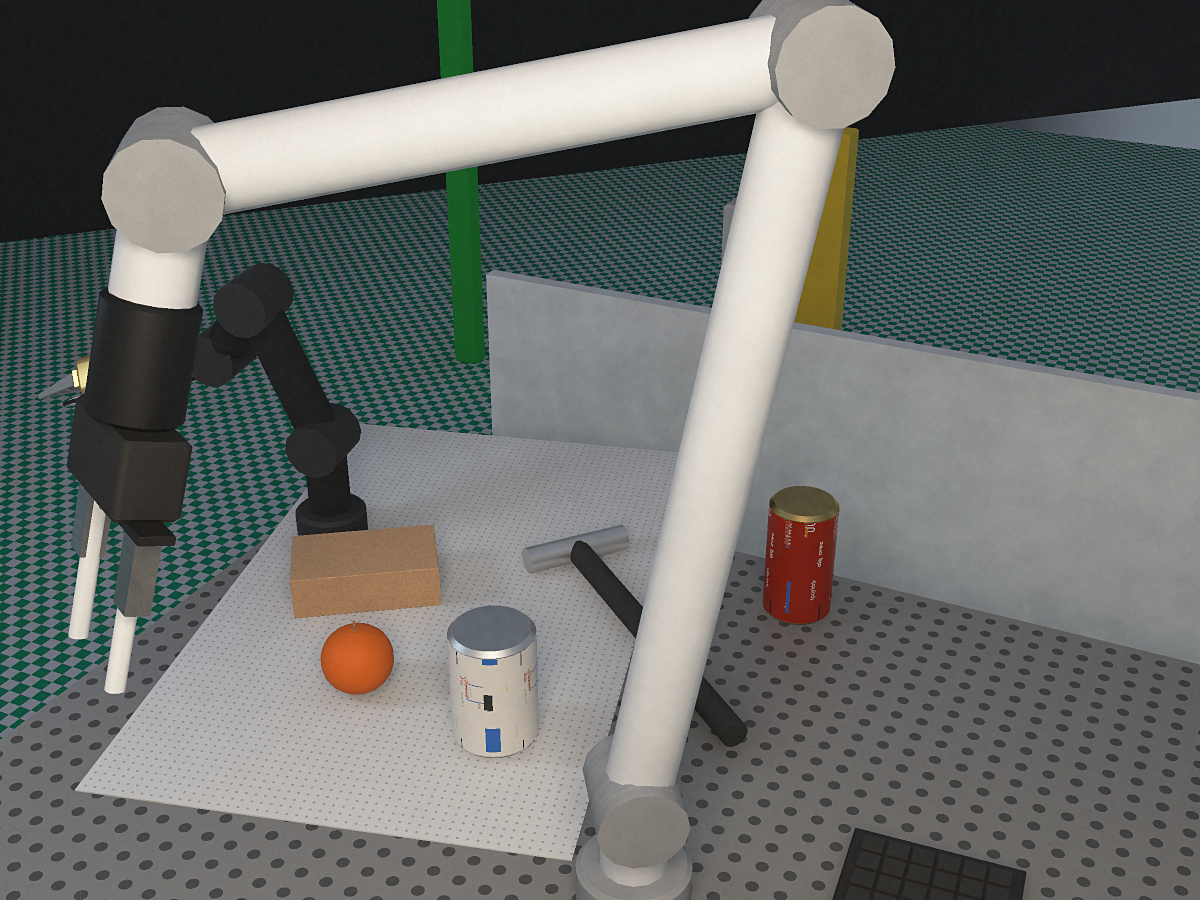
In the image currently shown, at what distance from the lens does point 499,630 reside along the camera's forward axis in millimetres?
1156

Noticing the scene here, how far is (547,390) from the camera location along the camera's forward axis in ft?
6.184

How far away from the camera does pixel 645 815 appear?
963mm

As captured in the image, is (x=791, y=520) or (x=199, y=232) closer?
(x=199, y=232)

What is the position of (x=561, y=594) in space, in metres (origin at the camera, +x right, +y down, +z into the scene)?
(-0.038, 0.144, 1.400)

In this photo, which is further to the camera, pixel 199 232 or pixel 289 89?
pixel 289 89

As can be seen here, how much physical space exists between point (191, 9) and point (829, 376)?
10.223 feet

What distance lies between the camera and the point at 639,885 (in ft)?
3.306

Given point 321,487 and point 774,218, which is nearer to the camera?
point 774,218

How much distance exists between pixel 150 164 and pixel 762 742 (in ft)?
2.334

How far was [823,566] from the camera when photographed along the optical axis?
1326 mm

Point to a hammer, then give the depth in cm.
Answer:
(626, 608), 133.7 cm

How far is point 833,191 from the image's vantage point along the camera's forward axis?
251.8 cm

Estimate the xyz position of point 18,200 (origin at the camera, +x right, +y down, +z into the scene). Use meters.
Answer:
(-1.740, -0.746, 4.193)

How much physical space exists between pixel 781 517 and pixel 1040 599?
54.6cm

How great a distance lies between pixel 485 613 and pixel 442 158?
502 mm

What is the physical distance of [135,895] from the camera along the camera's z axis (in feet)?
3.433

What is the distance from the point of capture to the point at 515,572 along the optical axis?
143.6 cm
